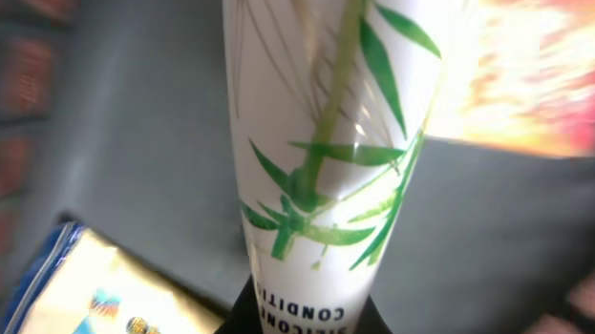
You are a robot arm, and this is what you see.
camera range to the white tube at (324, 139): 7 centimeters
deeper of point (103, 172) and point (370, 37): Point (103, 172)
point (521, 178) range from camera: 14 centimeters
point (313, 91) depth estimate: 7 centimeters
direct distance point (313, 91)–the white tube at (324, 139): 1 centimeter
